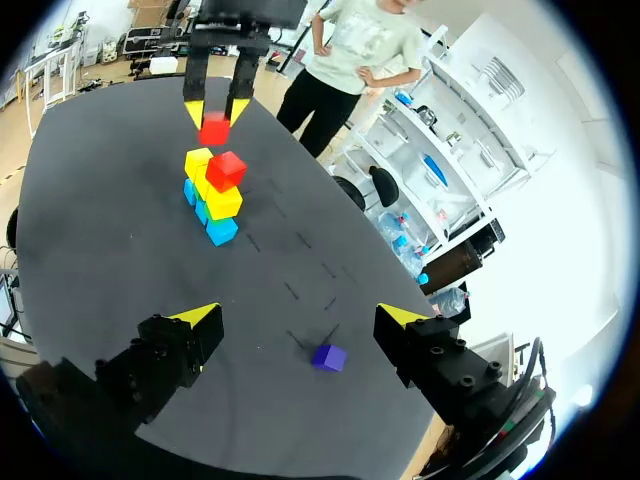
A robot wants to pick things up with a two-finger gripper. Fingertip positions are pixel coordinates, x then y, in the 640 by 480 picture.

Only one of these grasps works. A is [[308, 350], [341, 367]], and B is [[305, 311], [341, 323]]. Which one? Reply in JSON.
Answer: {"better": "A", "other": "misses"}

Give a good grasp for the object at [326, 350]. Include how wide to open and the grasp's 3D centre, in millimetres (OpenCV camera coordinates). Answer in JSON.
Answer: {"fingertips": [[303, 349], [345, 366]], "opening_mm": 76, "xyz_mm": [27, 176, 255]}

